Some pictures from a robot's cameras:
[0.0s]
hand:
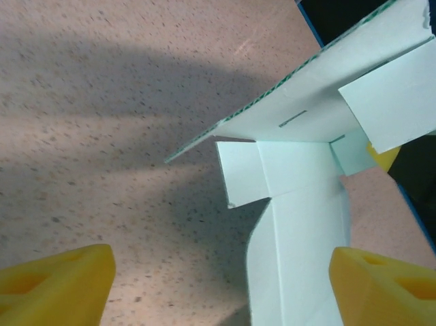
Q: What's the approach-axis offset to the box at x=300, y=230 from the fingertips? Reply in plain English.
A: The along-axis distance from the fingertips to the box at x=300, y=230 works out to 0.088 m.
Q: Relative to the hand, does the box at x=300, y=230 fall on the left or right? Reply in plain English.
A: For alignment with the box at x=300, y=230, the direction of travel is right.
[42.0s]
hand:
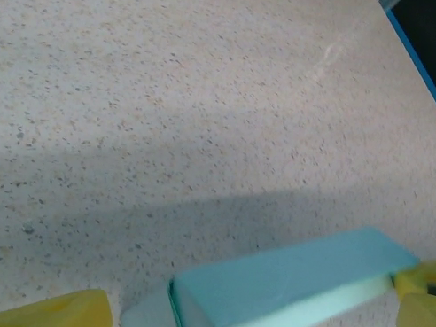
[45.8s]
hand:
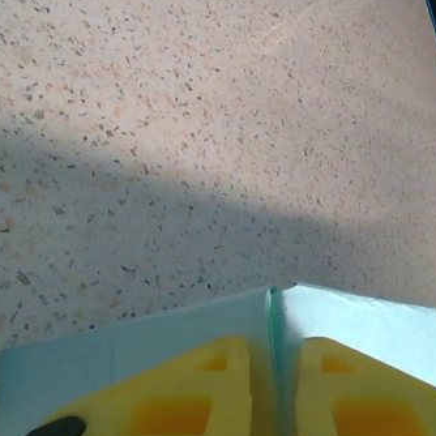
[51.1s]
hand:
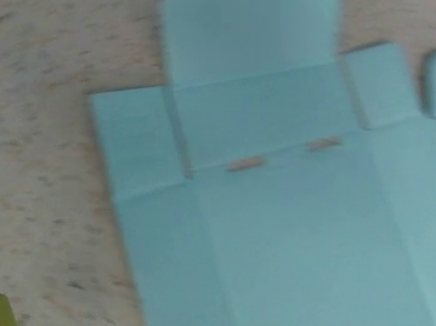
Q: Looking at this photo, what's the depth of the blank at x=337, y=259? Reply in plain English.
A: The depth of the blank at x=337, y=259 is 0.230 m.
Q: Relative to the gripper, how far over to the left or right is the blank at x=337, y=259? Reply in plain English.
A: Lining my fingers up with the blank at x=337, y=259 takes a sideways move of 0.044 m to the right.
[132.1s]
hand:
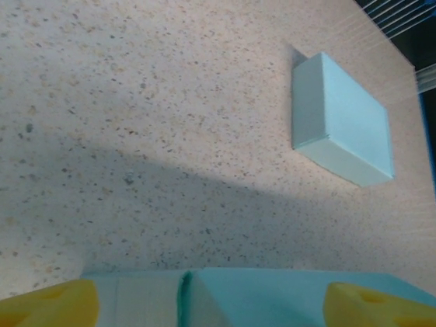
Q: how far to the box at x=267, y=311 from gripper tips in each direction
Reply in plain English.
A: The three-part move needed to put the fingertips on the box at x=267, y=311 is 0.019 m to the right, 0.006 m down and 0.000 m back.
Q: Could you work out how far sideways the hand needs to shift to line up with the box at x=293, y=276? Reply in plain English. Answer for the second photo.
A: The side offset from the fingertips to the box at x=293, y=276 works out to 0.020 m to the right.
